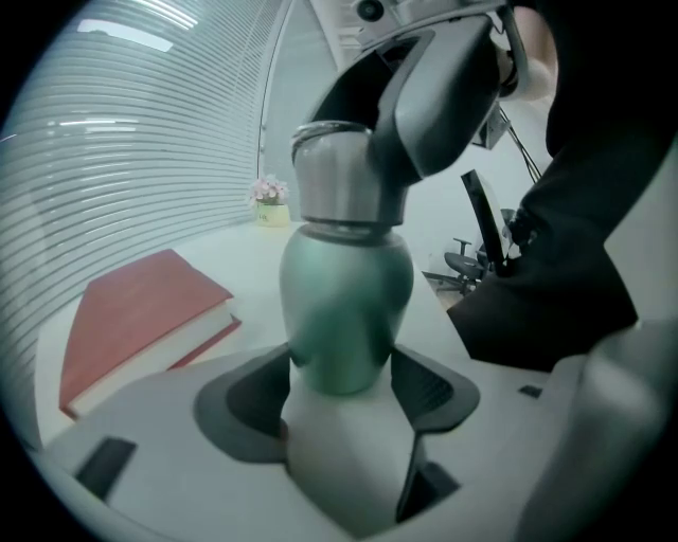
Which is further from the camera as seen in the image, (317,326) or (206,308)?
(206,308)

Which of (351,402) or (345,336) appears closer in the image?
(345,336)

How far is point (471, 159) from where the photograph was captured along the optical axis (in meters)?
1.335

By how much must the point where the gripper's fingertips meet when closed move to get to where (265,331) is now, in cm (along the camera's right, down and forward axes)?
(-8.2, 0.8, 3.4)

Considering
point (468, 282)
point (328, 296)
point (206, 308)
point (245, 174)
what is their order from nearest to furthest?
point (328, 296)
point (206, 308)
point (245, 174)
point (468, 282)

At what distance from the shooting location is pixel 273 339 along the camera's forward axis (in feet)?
0.450

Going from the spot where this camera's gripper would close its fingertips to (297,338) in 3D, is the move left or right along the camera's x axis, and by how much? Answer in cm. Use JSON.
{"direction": "left", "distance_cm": 3.2}

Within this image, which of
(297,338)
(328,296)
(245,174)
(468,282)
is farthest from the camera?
(468,282)

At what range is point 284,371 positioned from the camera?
3.00 inches

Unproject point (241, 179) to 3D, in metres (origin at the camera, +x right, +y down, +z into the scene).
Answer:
(-0.405, -0.370, 0.541)

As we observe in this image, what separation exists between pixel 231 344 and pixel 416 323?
19.2cm

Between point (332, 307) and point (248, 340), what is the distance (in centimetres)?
11.9

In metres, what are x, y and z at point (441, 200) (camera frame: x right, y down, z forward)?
(1.215, -0.835, 1.647)

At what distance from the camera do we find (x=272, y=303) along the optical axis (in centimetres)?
18.5

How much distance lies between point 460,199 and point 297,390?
2324mm

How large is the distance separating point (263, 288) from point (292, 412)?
165mm

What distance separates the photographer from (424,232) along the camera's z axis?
1.853 meters

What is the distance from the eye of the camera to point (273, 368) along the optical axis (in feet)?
0.217

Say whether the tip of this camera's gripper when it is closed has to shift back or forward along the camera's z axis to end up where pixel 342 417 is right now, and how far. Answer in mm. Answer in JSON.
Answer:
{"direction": "back", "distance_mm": 27}

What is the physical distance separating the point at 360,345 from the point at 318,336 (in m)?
0.021

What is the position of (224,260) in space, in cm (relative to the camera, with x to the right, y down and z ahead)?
(-23.2, -1.8, 27.9)

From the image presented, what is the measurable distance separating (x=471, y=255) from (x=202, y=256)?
264.2 cm

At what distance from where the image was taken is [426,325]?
0.163 meters

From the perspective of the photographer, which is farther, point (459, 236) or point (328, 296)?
point (459, 236)

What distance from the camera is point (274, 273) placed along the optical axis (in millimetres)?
257

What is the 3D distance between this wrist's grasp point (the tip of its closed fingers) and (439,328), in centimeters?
11.5

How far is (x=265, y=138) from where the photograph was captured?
0.577 metres
